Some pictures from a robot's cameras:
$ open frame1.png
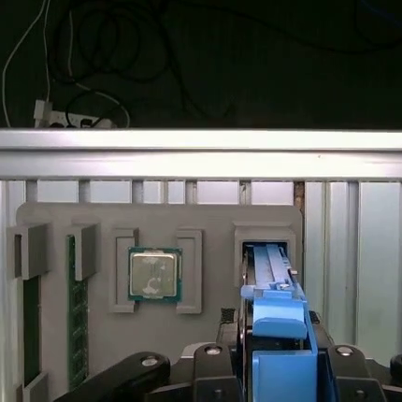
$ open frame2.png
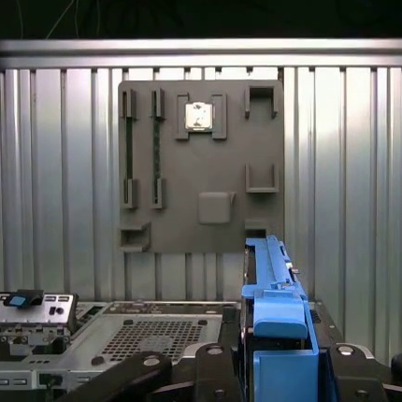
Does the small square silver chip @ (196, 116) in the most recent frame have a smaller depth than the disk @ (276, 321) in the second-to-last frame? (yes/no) no
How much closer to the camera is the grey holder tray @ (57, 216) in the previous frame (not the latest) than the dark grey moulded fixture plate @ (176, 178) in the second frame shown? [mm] 201
